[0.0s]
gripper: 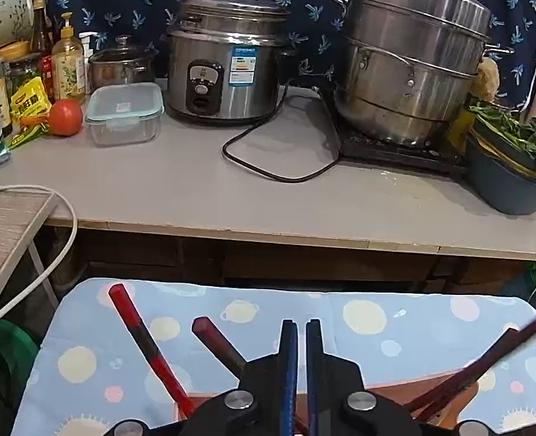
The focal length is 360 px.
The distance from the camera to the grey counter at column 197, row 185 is 21.0 in.
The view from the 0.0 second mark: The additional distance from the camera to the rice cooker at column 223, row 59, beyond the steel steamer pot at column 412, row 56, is 3.3 in.
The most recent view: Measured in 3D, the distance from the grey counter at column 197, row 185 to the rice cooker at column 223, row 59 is 9.9 in.
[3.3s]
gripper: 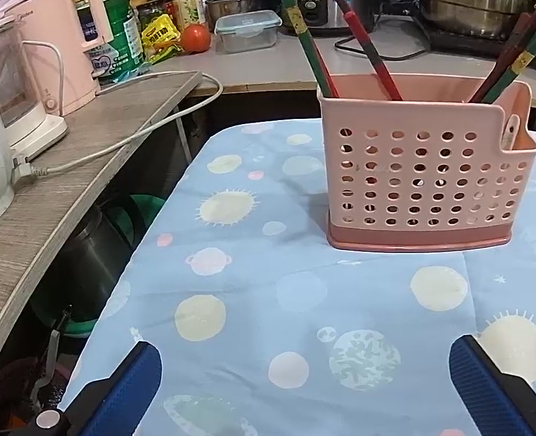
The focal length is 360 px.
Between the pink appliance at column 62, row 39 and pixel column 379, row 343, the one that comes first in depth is pixel column 379, row 343.
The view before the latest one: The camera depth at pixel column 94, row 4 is 30.9 in.
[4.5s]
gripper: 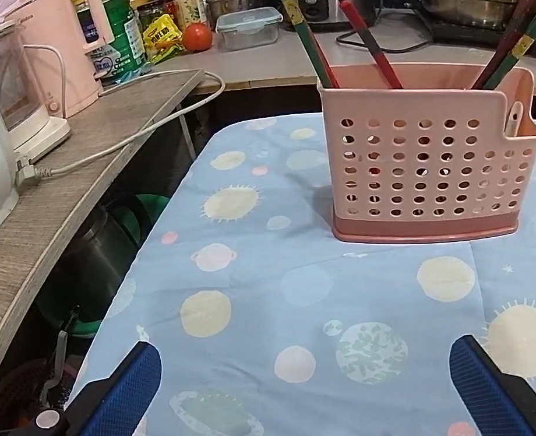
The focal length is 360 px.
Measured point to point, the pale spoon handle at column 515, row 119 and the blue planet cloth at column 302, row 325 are 10.4 in apart.
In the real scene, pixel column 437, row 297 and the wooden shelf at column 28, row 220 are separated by 16.4 in, point to point.
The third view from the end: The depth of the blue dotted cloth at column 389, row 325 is 15.6 in.
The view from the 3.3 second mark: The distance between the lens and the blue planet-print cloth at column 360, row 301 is 10.9 in.
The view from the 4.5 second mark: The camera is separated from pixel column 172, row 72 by 24.5 in.
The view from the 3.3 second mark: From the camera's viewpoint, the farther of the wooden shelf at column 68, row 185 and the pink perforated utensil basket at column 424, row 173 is the wooden shelf.
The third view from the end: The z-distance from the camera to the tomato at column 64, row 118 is 23.8 in.
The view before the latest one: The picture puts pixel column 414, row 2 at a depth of 36.4 in.
